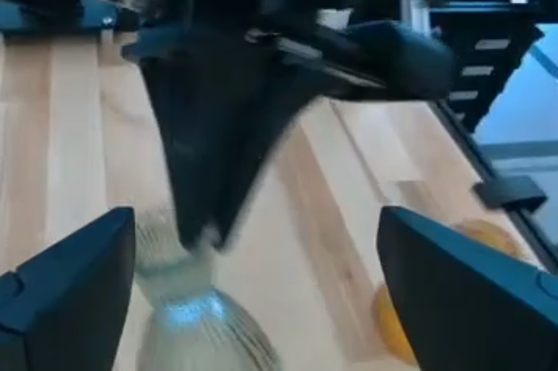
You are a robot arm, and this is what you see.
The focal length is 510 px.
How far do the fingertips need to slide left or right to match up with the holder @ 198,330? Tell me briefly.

21 mm left, more or less.

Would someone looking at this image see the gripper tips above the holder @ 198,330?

Yes.

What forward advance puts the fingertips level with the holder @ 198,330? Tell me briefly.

173 mm in the pointing direction.

